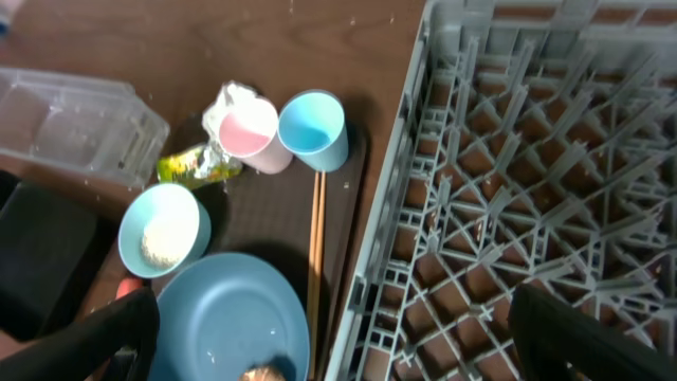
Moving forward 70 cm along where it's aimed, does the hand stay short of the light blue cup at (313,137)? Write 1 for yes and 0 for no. 0
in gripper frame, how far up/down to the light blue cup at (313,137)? down 5.0 cm
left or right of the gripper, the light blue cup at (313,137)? left
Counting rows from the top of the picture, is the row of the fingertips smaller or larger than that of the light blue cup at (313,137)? larger
